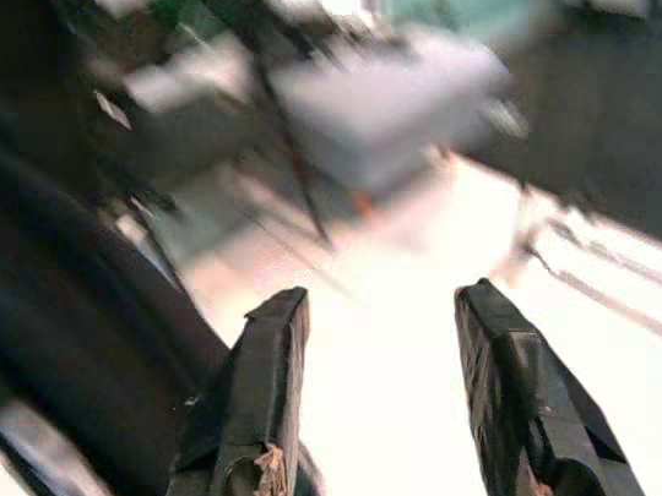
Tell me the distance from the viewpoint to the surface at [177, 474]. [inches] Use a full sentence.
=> Measured from the camera, the surface at [177, 474] is 2.5 inches away.
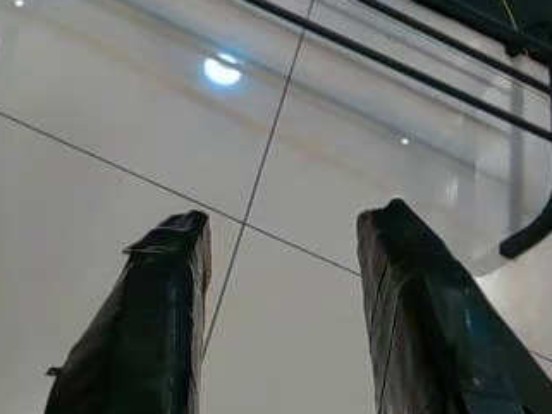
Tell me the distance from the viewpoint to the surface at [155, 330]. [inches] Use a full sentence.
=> Measured from the camera, the surface at [155, 330] is 2.9 inches away.
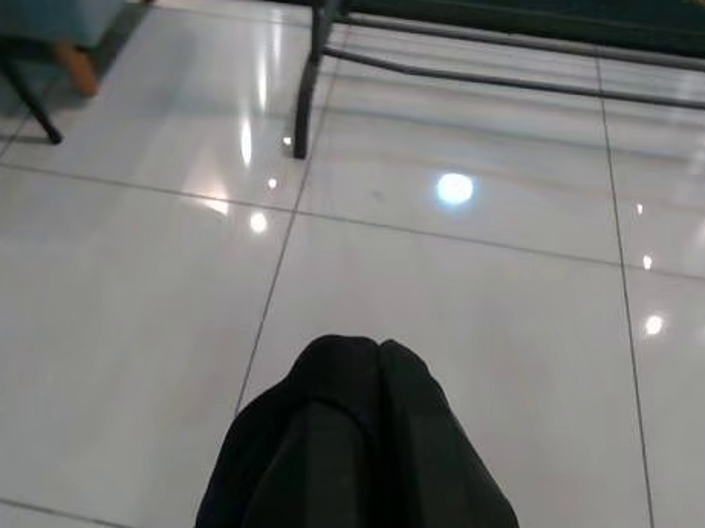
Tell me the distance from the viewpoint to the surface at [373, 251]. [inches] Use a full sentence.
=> Measured from the camera, the surface at [373, 251] is 38.1 inches away.
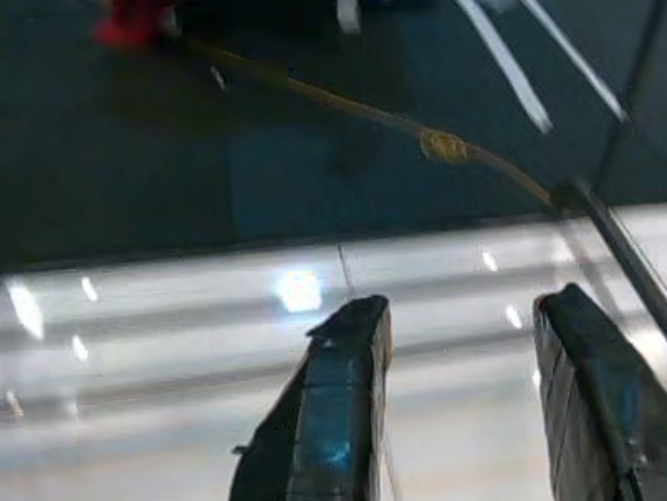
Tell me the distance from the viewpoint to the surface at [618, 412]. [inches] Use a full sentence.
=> Measured from the camera, the surface at [618, 412] is 2.8 inches away.
